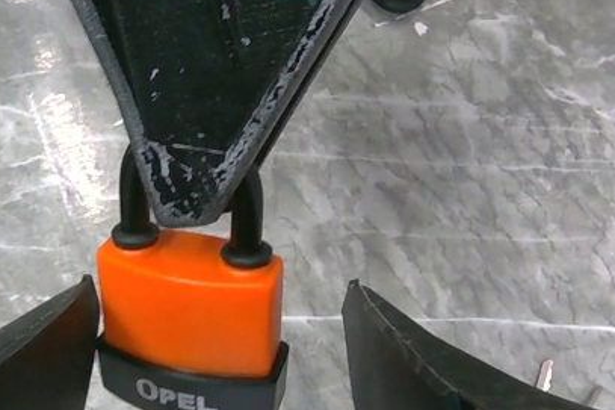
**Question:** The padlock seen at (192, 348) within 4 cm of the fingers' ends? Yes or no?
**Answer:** Yes.

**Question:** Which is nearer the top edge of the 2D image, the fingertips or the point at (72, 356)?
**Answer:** The fingertips.

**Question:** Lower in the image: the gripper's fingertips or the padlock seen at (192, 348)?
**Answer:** The padlock seen at (192, 348).

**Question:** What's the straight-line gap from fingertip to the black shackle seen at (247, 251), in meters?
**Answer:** 0.029

